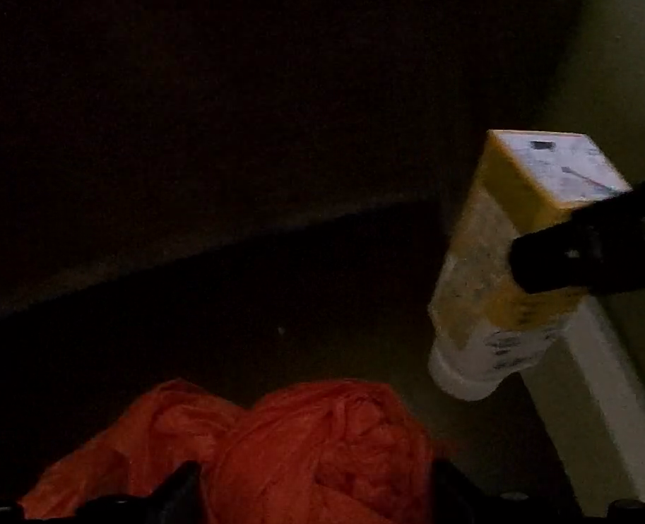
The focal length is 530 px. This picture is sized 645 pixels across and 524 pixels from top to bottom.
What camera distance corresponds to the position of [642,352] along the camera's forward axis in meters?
0.39

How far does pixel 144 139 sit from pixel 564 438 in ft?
1.42

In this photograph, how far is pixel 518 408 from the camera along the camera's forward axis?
479 millimetres

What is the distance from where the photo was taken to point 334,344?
18.50 inches

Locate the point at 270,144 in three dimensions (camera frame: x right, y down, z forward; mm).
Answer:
(-33, -76, 335)

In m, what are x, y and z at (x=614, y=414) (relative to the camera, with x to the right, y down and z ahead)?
(0.259, 0.126, 0.402)

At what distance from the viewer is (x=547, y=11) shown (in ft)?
1.00

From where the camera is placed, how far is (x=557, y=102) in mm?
426

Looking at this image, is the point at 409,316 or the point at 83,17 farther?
the point at 409,316

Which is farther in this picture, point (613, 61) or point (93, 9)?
point (613, 61)

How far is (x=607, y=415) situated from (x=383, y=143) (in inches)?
11.84

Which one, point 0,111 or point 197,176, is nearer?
point 0,111

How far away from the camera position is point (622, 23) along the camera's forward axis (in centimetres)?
34.3

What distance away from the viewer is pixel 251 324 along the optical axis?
0.46 metres

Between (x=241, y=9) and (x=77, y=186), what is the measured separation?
143mm

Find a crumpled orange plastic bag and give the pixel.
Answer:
[323, 482]

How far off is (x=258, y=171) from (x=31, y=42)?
176 mm

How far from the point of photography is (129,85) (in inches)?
10.19
